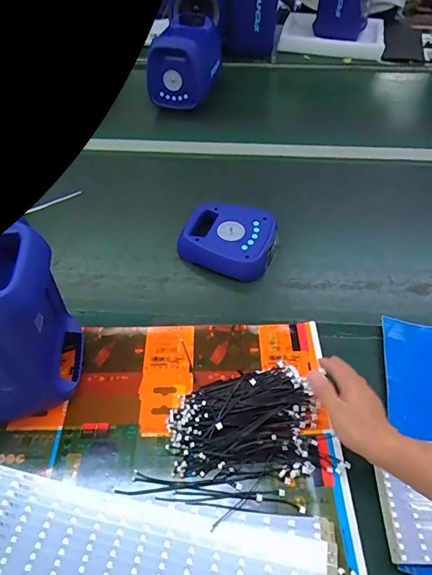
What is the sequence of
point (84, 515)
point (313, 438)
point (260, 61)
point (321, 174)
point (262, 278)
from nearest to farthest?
point (84, 515)
point (313, 438)
point (262, 278)
point (321, 174)
point (260, 61)

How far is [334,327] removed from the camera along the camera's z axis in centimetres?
63.0

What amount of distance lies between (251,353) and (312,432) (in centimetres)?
14.2

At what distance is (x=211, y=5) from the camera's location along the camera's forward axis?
105.6cm

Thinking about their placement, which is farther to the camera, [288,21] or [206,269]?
[288,21]

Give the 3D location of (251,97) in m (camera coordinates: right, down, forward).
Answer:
(0.121, -0.652, 1.327)

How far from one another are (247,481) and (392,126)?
119.0cm

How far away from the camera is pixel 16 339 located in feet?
1.32

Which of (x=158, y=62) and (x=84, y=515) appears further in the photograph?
(x=158, y=62)

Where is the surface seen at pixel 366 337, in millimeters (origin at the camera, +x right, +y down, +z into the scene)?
(238, 80, 612)

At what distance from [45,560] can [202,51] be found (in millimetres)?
1033

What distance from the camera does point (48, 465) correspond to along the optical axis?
492 millimetres

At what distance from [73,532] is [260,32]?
1299 mm

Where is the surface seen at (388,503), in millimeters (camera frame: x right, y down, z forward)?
(199, 249, 447)

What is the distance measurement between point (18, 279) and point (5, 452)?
10.15 inches

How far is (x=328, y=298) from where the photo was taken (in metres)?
0.69

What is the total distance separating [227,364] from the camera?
0.58m

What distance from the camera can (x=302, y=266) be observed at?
0.72 m

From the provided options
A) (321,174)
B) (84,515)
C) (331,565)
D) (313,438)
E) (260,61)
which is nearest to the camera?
(331,565)

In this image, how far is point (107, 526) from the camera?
44.2cm

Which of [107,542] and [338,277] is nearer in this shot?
[107,542]

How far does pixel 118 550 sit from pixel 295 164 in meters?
0.80

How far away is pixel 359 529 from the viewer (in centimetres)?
45.0
